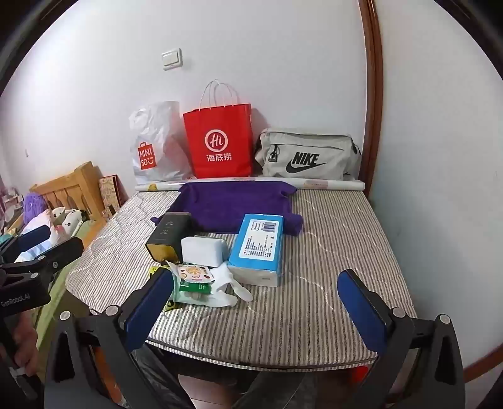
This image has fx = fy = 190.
Horizontal move in the image needed to bring the white block at pixel 200,250 to the grey Nike bag at pixel 289,152: right.
the depth move for the blue box at pixel 255,253 to reach the grey Nike bag at pixel 289,152, relative to the camera, is farther
Vertical direction in the photo, the white block at pixel 200,250 to the grey Nike bag at pixel 289,152: up.
